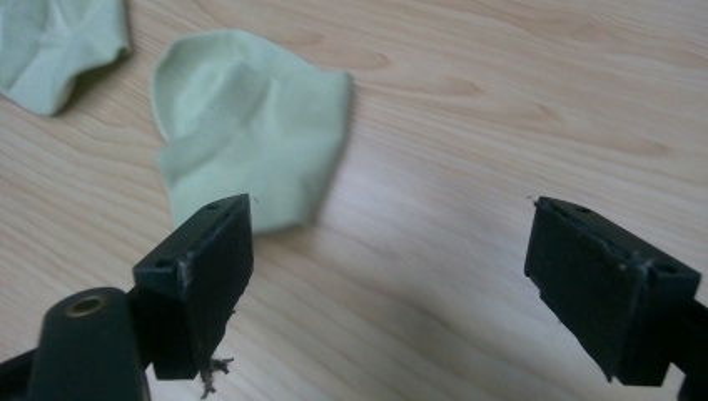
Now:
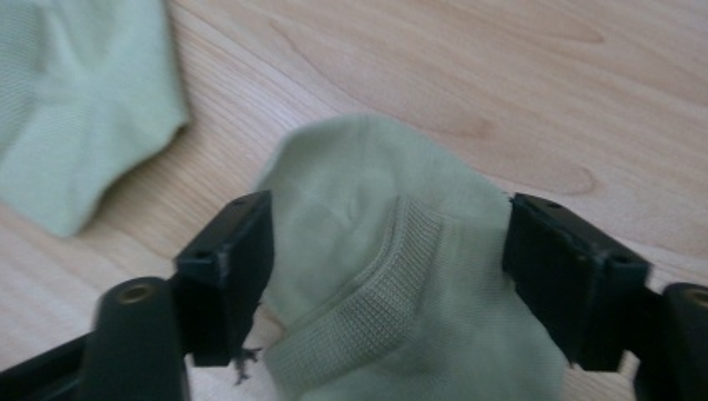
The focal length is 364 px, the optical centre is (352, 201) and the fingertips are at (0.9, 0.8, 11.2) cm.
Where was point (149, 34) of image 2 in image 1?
[109, 3]
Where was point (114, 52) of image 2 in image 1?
[87, 17]
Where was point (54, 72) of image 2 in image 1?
[51, 31]
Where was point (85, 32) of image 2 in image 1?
[70, 6]
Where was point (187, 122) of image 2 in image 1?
[126, 48]
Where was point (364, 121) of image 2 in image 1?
[228, 33]
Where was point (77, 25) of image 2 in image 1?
[66, 3]
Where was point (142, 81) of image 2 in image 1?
[101, 27]
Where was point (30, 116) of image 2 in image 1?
[35, 55]
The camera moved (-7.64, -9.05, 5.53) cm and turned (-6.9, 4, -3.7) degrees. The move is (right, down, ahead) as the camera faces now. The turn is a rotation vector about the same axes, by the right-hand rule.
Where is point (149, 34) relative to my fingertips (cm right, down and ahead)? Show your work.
Match in image 1: (109, 3)
Lens distortion: small
Without the rotation = (109, 3) rotated by (6.9, -4, 3.7) degrees = (64, -90)
Disparity in y = -90 - 34 = -124 px
Pixels from centre = -90 - 201 = -291 px
Depth = (focal length × move down - pixels from centre × move ahead) / disparity = (364 × (-9.05) - (-291) × 5.53) / (-124) = (-3294.2 - (-1609.23)) / (-124) = -1684.97 / (-124) = 13.6 cm
Right of the camera = (x - centre x) × depth / focal length = (149 - 352) × 13.6 / 364 = -7.6 cm
Down from the camera = (y - centre y) × depth / focal length = (34 - 201) × 13.6 / 364 = -6.2 cm
Offset = (right, down, depth) - fingertips = (-7.6, -6.2, 13.6) - (0.9, 0.8, 11.2) = (-8.5, -7.0, 2.4) cm
If I closed now, would that point be between the fingertips? no
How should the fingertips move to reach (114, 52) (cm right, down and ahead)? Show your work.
Match in image 1: (87, 17)
Lens distortion: small
Without the rotation = (87, 17) rotated by (6.9, -4, 3.7) degrees = (38, -76)
Disparity in y = -76 - 52 = -128 px
Pixels from centre = -76 - 201 = -277 px
Depth = (focal length × move down - pixels from centre × move ahead) / disparity = (364 × (-9.05) - (-277) × 5.53) / (-128) = (-3294.2 - (-1531.81)) / (-128) = -1762.39 / (-128) = 13.8 cm
Right of the camera = (x - centre x) × depth / focal length = (114 - 352) × 13.8 / 364 = -9.0 cm
Down from the camera = (y - centre y) × depth / focal length = (52 - 201) × 13.8 / 364 = -5.6 cm
Offset = (right, down, depth) - fingertips = (-9.0, -5.6, 13.8) - (0.9, 0.8, 11.2) = (-9.9, -6.4, 2.6) cm
If I closed now, would that point be between the fingertips? no
